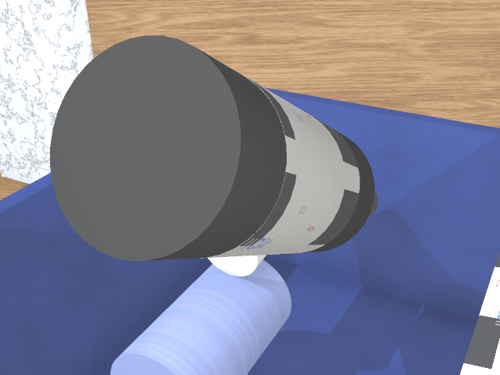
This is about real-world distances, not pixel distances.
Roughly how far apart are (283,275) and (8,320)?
266mm

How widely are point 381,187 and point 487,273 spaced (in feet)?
0.351

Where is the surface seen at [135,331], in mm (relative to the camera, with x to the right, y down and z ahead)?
(-93, 117, 491)

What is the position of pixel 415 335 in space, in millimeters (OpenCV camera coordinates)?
(134, 120, 489)

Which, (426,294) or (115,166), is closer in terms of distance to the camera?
(115,166)

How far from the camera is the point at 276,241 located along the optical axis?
0.834 ft

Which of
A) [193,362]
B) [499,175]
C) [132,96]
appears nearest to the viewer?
[132,96]

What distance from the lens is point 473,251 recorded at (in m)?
0.478

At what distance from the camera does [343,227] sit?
12.68 inches

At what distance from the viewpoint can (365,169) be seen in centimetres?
34.0

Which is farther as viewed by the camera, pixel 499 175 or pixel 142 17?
pixel 142 17

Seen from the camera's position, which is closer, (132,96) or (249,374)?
(132,96)

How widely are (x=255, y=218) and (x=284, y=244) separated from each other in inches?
2.35

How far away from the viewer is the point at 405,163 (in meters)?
0.474

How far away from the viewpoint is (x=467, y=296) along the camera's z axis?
498 mm

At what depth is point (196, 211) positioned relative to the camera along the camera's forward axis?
0.191m

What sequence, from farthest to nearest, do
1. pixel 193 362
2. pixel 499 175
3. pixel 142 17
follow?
1. pixel 142 17
2. pixel 499 175
3. pixel 193 362

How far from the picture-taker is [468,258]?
48.3cm

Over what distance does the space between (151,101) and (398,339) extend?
0.356m

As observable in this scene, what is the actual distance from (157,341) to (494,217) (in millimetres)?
273

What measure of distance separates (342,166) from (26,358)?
0.240 meters

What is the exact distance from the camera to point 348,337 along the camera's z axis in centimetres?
48.8

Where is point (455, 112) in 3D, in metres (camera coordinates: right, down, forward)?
(1.093, -0.396, 3.204)
